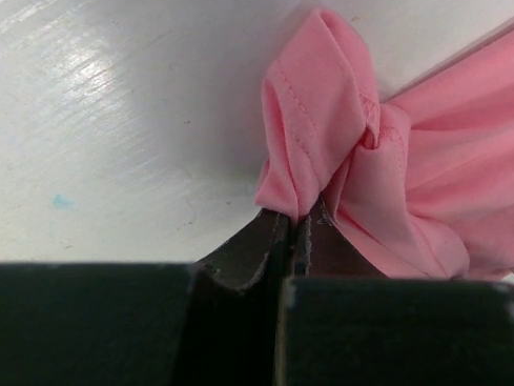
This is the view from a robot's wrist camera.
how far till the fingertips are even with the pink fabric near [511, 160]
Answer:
0.027 meters
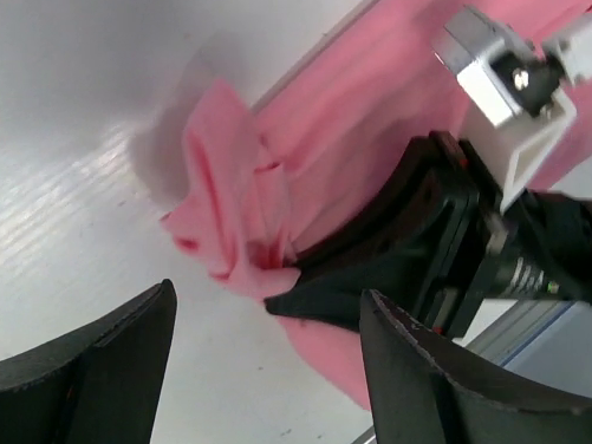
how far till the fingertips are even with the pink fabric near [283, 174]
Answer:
0.090 meters
